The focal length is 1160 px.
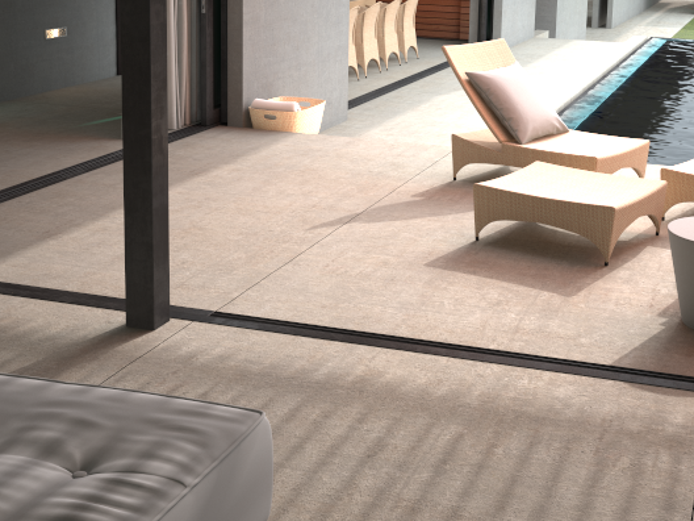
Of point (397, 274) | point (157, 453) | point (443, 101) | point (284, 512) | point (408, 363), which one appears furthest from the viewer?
point (443, 101)

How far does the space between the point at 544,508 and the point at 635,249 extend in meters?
2.74

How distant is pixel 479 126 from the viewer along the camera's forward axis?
10564mm

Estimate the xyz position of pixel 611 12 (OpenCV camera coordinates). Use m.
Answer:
(6.16, -5.75, 26.28)

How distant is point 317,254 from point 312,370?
4.84 feet

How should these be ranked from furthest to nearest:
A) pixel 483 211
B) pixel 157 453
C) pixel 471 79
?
pixel 471 79 → pixel 483 211 → pixel 157 453

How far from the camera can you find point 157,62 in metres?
4.34

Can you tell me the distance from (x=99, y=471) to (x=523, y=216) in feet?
11.2

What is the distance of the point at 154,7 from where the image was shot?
4265mm

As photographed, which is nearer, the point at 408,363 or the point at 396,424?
the point at 396,424

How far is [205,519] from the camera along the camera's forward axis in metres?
2.65

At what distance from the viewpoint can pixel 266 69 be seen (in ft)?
29.5

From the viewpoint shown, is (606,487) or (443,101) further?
(443,101)

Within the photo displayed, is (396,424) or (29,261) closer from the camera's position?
(396,424)

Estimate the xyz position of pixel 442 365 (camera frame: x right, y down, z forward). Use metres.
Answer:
(0.35, 0.38, 4.28)

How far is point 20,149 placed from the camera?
7.77 m

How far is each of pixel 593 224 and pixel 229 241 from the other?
1.79m

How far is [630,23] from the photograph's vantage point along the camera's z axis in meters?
28.1

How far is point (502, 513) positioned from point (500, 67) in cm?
453

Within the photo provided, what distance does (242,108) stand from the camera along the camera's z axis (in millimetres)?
8689

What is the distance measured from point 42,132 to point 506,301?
4503 millimetres

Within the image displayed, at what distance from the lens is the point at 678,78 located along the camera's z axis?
1403 centimetres

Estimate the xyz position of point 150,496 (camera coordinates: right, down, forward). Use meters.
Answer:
(-0.40, 0.48, 2.54)
